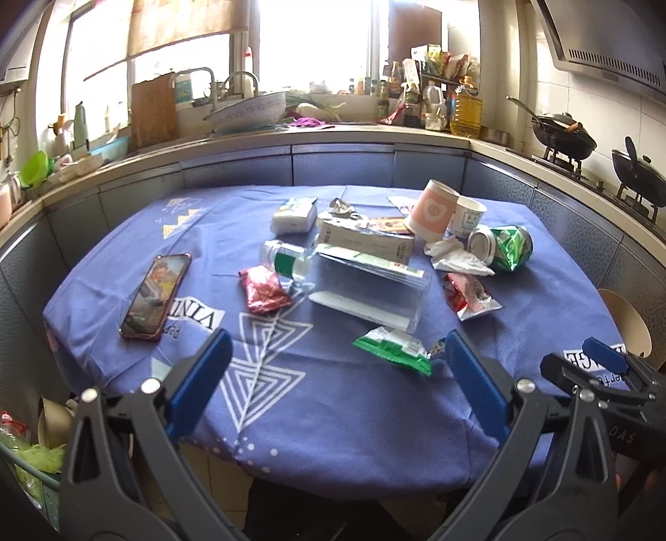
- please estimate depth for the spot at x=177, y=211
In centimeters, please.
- Around 53.5 centimetres.
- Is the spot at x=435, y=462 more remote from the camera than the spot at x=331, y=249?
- no
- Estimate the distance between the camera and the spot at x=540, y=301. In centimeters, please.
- It's roughly 28.3 centimetres from the lens.
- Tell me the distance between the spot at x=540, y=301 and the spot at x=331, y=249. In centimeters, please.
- 30.9 centimetres or so.
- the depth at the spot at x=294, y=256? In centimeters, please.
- About 28.4 centimetres.
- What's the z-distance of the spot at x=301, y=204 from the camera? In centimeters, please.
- Roughly 44.4 centimetres from the viewpoint.
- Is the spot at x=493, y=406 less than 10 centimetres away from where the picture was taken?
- yes
